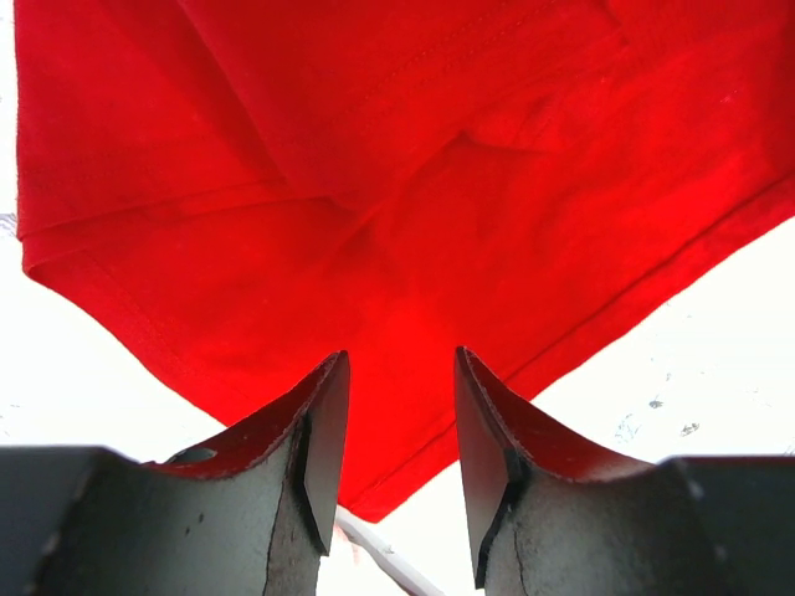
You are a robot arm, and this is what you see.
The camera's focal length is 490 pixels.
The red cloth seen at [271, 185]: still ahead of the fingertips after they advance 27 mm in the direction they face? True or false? true
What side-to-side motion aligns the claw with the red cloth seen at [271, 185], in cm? left: 4.6 cm
